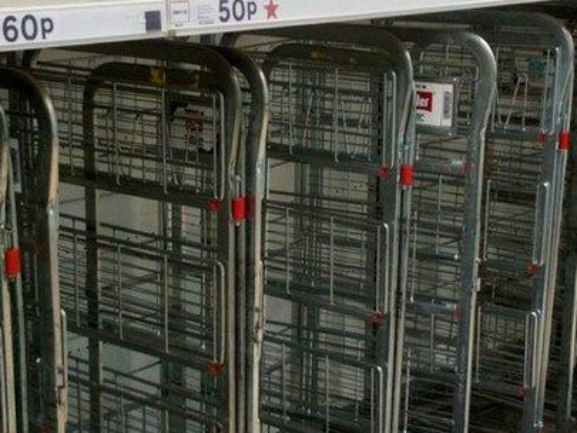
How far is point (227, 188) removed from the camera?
2.14 m

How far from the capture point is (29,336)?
2380 millimetres

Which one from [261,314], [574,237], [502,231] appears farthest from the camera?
[502,231]

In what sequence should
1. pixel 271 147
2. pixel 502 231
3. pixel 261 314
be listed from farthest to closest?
pixel 502 231 → pixel 271 147 → pixel 261 314

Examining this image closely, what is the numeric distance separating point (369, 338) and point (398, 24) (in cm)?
69

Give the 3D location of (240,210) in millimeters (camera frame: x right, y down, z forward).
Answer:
(-86, -11, 2147)

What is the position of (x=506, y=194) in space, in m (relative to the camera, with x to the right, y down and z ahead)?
(0.59, -0.06, 3.34)

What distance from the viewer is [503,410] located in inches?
161

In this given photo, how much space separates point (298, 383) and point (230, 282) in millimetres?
1236

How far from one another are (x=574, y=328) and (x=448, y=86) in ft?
3.09

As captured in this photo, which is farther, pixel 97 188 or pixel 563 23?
pixel 563 23

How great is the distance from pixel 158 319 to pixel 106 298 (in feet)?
0.72

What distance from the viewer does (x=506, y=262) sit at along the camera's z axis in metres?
3.05

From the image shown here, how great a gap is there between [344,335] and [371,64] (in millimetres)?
684

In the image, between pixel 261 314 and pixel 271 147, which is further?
pixel 271 147

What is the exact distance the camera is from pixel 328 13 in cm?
204

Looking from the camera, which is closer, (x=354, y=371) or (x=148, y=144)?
(x=148, y=144)

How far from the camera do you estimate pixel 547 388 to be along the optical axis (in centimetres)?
398

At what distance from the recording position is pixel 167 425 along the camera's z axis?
104 inches

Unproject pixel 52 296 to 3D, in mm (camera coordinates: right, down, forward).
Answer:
(-384, 130, 1948)

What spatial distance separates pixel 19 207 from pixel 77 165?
0.49 m

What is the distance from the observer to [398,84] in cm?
239

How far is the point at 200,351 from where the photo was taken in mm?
2348
